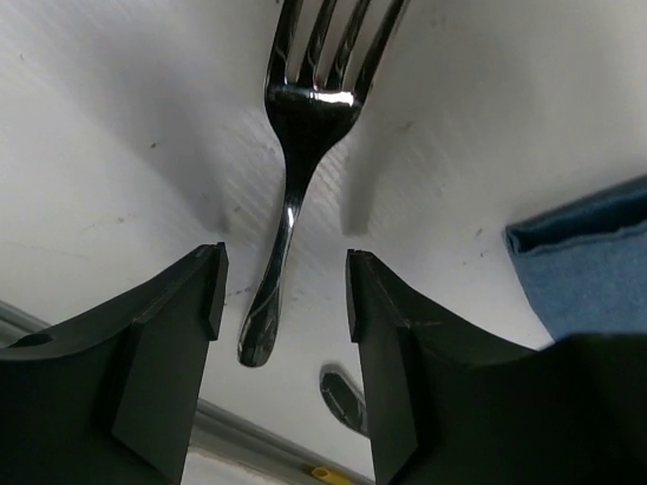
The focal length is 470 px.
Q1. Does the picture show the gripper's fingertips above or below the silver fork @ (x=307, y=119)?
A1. below

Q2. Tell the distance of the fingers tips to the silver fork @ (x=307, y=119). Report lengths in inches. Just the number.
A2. 2.0

